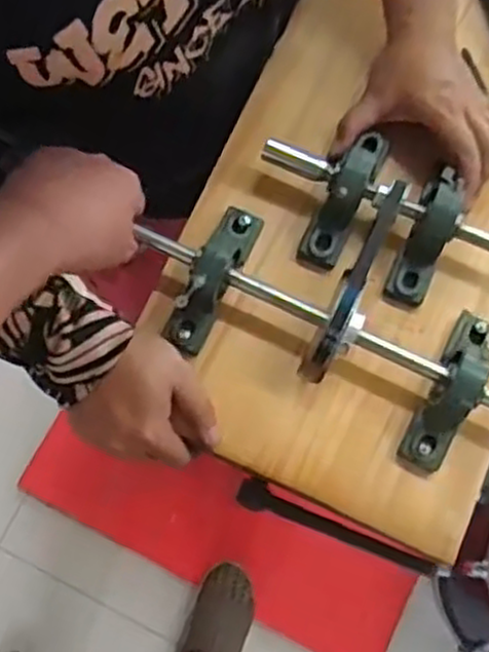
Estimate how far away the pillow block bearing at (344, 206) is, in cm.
60.2
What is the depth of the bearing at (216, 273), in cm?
58.1
